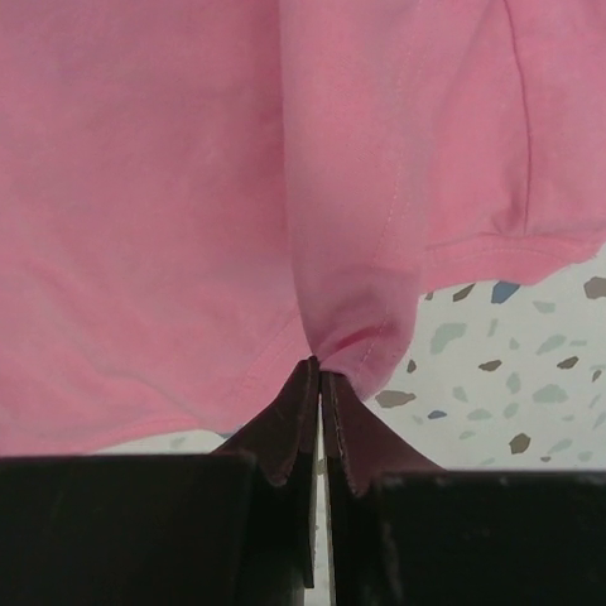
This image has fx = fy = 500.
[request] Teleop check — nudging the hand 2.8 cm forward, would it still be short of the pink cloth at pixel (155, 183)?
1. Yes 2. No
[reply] 1. Yes
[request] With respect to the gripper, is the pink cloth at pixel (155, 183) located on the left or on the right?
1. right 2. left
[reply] 2. left
